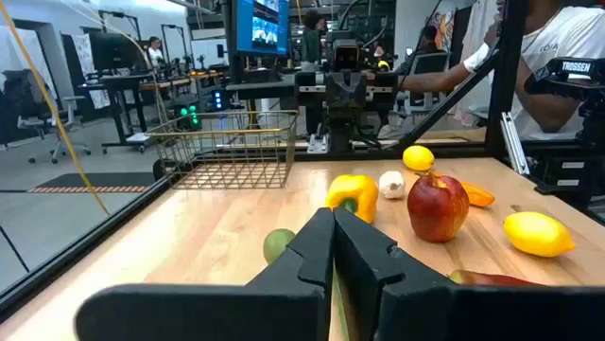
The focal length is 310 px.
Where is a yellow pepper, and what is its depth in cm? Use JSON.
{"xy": [354, 188], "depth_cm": 42.9}
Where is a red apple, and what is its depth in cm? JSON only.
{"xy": [438, 198], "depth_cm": 37.5}
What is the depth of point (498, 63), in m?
0.653
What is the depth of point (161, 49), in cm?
469.4
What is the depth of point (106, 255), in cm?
42.1
